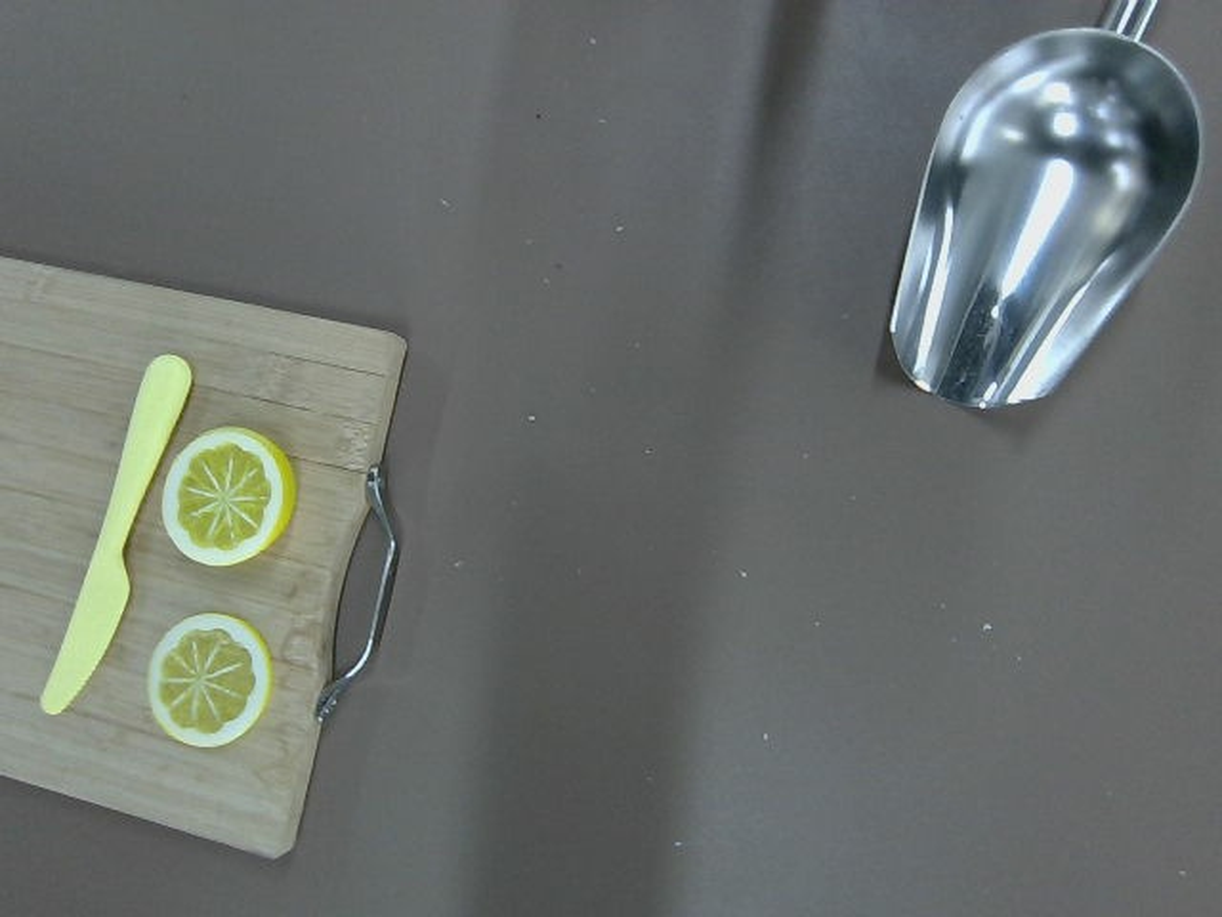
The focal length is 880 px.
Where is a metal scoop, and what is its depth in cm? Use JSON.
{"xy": [1062, 170], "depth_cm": 35.6}
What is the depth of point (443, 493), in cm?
40.9
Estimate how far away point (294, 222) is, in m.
0.430
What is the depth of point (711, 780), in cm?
38.2
